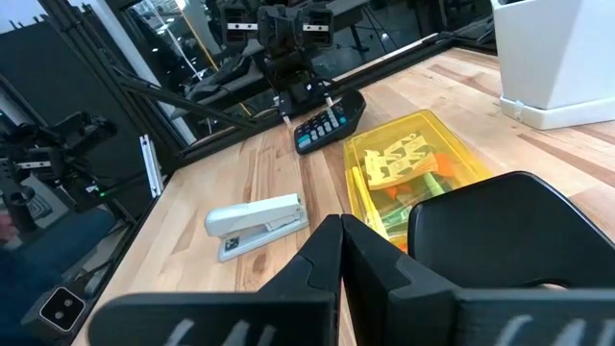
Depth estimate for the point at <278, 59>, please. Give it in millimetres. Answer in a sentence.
Judging by eye, the point at <278, 59> is 663 mm from the camera.

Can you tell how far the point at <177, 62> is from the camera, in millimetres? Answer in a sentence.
The camera's distance to the point at <177, 62> comes out to 3421 mm.

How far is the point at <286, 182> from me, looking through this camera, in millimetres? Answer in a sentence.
From where the picture was taken, the point at <286, 182> is about 485 mm away.

